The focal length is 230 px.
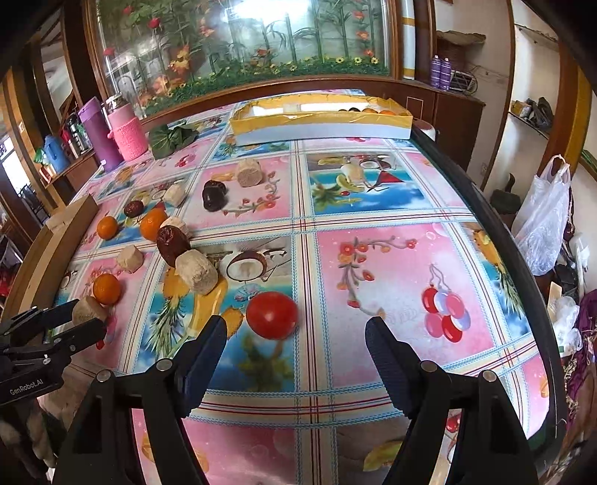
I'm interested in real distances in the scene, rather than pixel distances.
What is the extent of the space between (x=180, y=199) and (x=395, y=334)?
264 mm

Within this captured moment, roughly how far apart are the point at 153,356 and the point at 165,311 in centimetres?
4.0

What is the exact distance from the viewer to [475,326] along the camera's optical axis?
0.12 meters

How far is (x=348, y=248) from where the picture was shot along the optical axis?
18.4cm

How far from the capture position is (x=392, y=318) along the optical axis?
0.14 metres

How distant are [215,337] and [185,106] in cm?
144.8

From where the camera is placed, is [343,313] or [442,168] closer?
[343,313]

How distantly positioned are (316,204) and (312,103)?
0.35 metres

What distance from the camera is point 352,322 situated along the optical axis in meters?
0.14

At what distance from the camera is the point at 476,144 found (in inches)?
41.33

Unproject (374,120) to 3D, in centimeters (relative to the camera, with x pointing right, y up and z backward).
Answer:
(12.1, 21.1, -29.2)

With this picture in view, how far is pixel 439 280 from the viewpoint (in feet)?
0.50

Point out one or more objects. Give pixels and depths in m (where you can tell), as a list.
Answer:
- wood-framed glass panel (243,41)
- desk (392,209): 0.208 m

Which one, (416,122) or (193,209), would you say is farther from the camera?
(416,122)

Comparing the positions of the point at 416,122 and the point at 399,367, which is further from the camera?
the point at 416,122

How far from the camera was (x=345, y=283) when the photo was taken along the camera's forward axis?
0.536 feet

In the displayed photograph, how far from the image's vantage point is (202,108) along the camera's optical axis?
3.456 feet

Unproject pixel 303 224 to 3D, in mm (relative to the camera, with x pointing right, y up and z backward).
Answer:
(8, 31, -207)
